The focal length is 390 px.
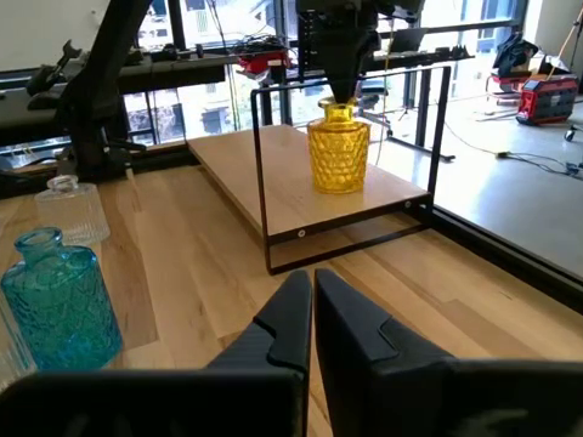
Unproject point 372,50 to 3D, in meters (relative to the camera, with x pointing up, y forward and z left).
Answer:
(0.196, 0.461, -0.093)

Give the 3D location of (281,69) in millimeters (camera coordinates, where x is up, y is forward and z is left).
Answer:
(942, 2486, 68)

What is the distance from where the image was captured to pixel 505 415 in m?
0.036

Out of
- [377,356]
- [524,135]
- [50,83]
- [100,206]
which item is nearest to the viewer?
[377,356]

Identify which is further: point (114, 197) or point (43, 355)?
point (114, 197)

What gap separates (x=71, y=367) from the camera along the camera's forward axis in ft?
0.926

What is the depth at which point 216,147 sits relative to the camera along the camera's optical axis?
2.176 ft

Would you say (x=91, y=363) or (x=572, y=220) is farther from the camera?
(x=572, y=220)

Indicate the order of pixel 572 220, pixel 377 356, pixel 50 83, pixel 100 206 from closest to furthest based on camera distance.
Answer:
pixel 377 356 → pixel 100 206 → pixel 50 83 → pixel 572 220

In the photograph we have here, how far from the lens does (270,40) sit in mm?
2790

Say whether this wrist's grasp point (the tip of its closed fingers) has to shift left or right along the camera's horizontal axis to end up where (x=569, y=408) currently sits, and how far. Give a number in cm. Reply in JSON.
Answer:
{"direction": "right", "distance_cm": 1.9}

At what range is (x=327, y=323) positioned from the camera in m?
0.083

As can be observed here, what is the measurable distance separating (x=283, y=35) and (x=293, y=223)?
2893 mm

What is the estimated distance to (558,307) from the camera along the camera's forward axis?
1.102ft

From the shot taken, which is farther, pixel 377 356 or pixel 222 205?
pixel 222 205

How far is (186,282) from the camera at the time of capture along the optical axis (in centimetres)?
39.3

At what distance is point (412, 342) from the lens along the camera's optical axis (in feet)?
0.214

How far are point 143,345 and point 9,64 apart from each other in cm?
294.0

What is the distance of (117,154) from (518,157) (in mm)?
3239

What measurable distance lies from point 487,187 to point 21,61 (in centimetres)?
318.0

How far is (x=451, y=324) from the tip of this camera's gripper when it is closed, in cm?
25.6

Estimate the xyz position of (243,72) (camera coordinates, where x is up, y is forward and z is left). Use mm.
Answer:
(999, 2668, 330)

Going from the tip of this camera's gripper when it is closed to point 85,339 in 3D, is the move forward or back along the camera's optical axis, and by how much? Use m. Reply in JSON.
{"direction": "forward", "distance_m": 0.171}

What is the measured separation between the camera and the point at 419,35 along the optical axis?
312.8cm

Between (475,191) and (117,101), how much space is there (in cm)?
250.8

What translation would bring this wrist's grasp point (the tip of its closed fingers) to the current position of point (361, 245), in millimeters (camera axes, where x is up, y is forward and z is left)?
(-11, 328, -71)

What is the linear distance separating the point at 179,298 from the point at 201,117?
2.577 m
